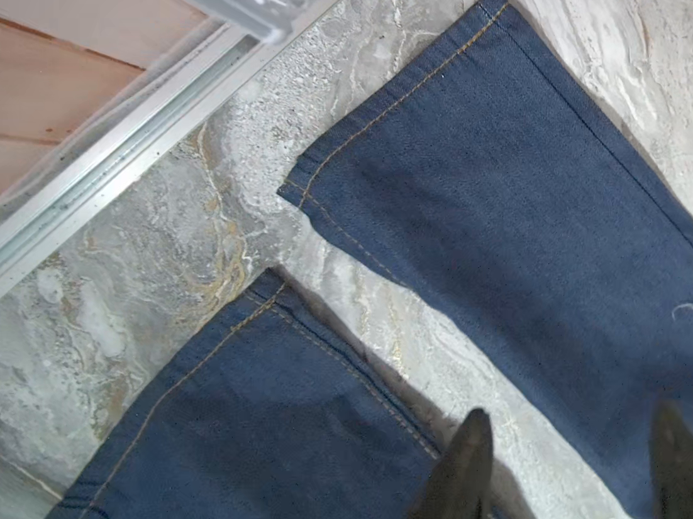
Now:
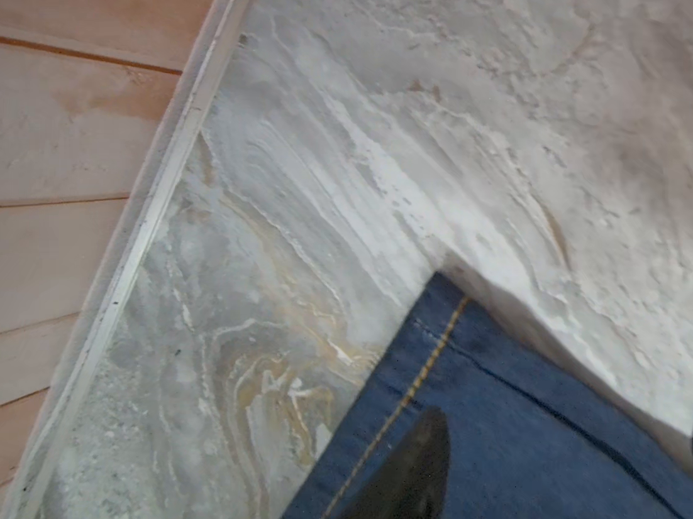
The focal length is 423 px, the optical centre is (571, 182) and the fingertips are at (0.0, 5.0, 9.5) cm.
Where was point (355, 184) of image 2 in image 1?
out of view
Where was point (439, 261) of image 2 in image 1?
[579, 31]
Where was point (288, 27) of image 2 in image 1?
out of view
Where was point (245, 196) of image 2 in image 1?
out of view
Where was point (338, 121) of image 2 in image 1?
out of view
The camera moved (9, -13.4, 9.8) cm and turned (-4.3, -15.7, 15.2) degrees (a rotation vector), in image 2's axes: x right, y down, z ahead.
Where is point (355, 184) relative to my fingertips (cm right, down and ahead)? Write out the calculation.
Same point in image 1: out of view, so can't triangulate
Estimated depth ≈ 14.4 cm
Right of the camera = (x − centre x) × depth / focal length = (355 − 571) × 14.4 / 423 = -7.4 cm
Down from the camera = (y − centre y) × depth / focal length = (184 − 182) × 14.4 / 423 = 0.1 cm
From the fingertips = (right, down, depth) − fingertips = (-7.4, 0.1, 14.4) − (0.0, 5.0, 9.5) = (-7.4, -4.9, 4.9) cm
Would the fingertips close on that exact spot? no
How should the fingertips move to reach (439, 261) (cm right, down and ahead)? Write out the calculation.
Same point in image 1: (579, 31)
Lens distortion: small, but non-square pixels can throw off triangulation
Estimated depth ≈ 14.0 cm
Right of the camera ≈ -4.4 cm
Down from the camera ≈ 2.4 cm
From the fingertips = (right, down, depth) − fingertips = (-4.4, 2.4, 14.0) − (0.0, 5.0, 9.5) = (-4.4, -2.6, 4.5) cm
Would the fingertips close on that exact spot? no
